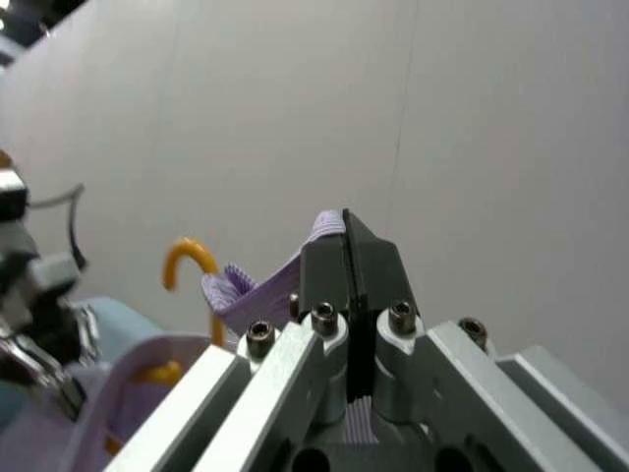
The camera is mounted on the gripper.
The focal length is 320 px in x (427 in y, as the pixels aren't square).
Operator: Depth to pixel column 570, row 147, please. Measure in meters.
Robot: approx. 0.496 m
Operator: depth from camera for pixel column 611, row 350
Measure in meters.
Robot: approx. 0.431 m
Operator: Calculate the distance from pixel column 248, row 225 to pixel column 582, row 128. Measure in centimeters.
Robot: approx. 70.3 cm
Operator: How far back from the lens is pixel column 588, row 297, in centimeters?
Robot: approx. 45.5 cm
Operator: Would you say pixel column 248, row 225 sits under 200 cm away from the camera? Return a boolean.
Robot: true
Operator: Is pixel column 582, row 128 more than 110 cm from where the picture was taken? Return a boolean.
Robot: false
